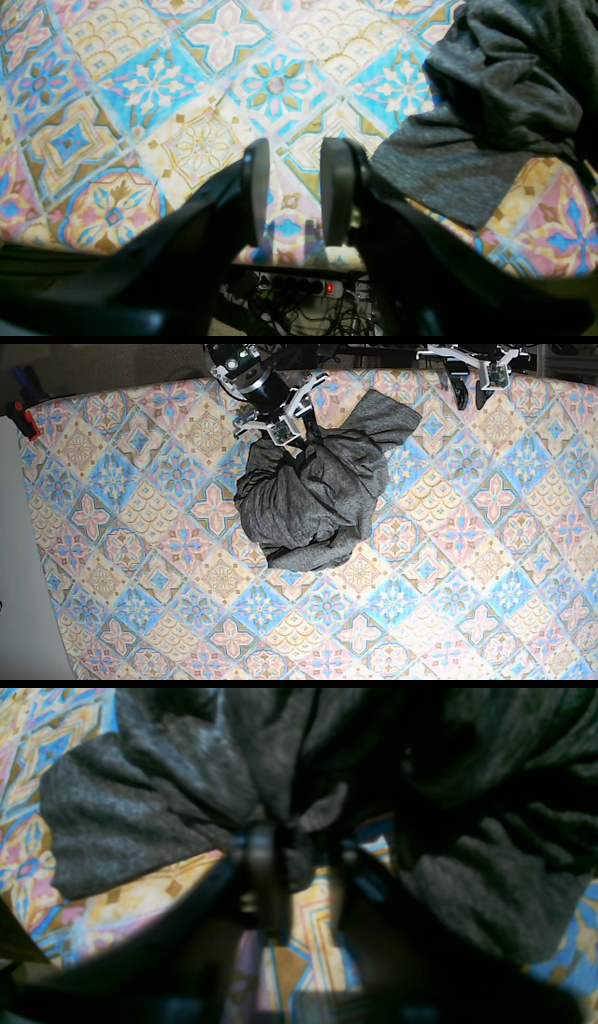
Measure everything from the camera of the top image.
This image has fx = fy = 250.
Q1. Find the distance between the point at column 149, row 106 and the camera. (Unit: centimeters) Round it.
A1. Approximately 25 cm.

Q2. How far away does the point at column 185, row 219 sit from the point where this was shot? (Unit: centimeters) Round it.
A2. Approximately 7 cm.

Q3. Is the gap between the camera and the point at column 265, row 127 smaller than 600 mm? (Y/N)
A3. Y.

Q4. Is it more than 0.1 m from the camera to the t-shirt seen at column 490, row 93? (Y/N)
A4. Y.

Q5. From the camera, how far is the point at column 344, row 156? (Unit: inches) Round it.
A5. Approximately 4 in.

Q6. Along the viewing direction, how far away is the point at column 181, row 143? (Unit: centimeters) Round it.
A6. Approximately 24 cm.

